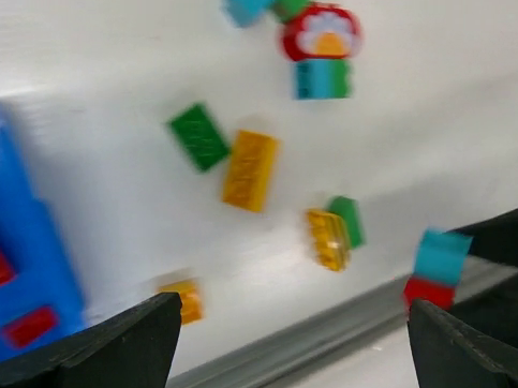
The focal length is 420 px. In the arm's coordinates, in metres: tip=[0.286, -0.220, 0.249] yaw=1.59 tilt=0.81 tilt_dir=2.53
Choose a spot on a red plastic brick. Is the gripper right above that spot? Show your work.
Red plastic brick: at (28, 328)
Going straight down, the gripper lands at: (152, 215)
Error right in the image ≈ -0.096 m
Error up in the image ≈ -0.075 m
Image right, in the arm's axes = (cos(yaw), sin(yaw)) = (cos(1.59), sin(1.59)) = (-0.019, 1.000)
Image up, in the arm's axes = (-sin(yaw), cos(yaw)) = (-1.000, -0.019)
Move = error right · image right + error up · image up = -0.096 · (-0.019, 1.000) + (-0.075) · (-1.000, -0.019) = (0.077, -0.095) m
New position = tip + move = (0.286, -0.220) + (0.077, -0.095) = (0.363, -0.315) m
Length of the move = √(0.077² + (-0.095)²) = 0.122 m
Lined up (within 0.02 m)? 0.122 ≥ 0.02, so no
